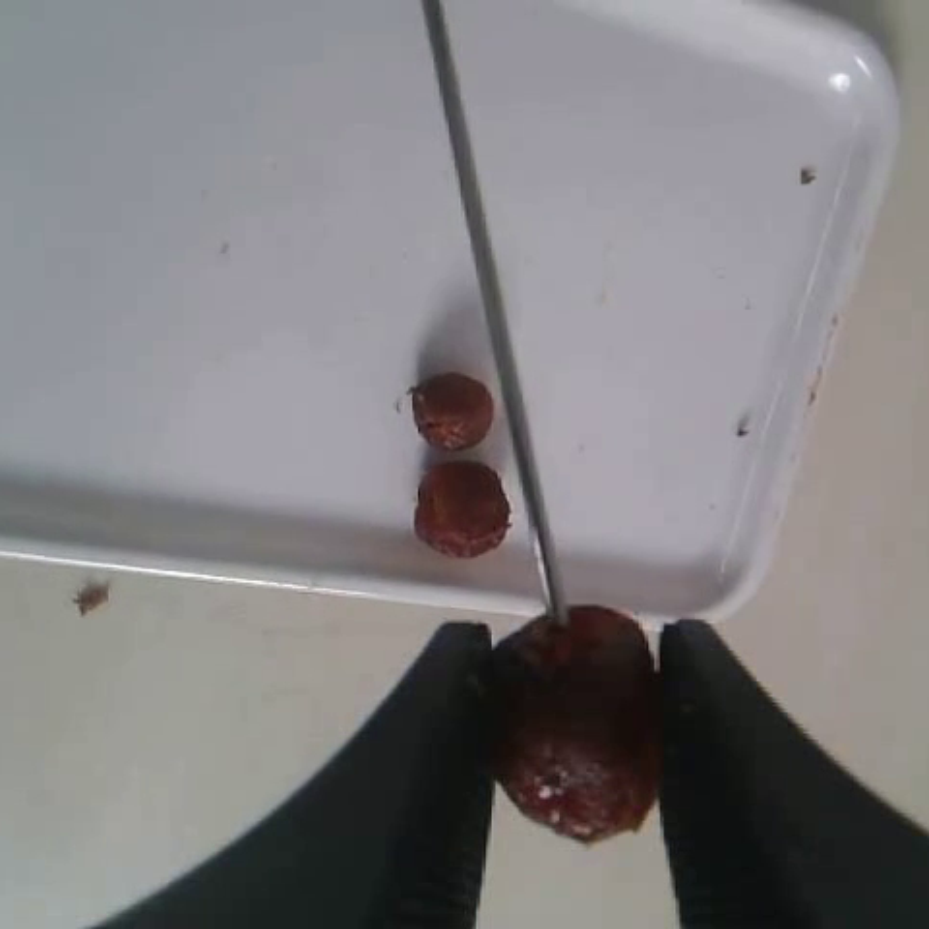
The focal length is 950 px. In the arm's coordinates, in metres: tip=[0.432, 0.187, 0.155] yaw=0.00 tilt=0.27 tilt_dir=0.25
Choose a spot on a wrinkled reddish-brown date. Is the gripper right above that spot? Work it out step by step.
Wrinkled reddish-brown date: at (575, 722)
Spot straight below the gripper: (580, 695)
Offset right in the image ≈ -0.003 m
Offset up in the image ≈ 0.002 m
Image right, in the arm's axes = (cos(yaw), sin(yaw)) = (cos(0.00), sin(0.00)) = (1.000, 0.000)
Image up, in the arm's axes = (-sin(yaw), cos(yaw)) = (0.000, 1.000)
Move = offset right * image right + offset up * image up = -0.003 * (1.000, 0.000) + 0.002 * (0.000, 1.000) = (-0.003, 0.002) m
Target = tip + move = (0.432, 0.187) + (-0.003, 0.002) = (0.429, 0.189) m
Length of the move = sqrt((-0.003)^2 + 0.002^2) = 0.004 m
Lined up (within 0.02 m)? 0.004 < 0.02, so yes
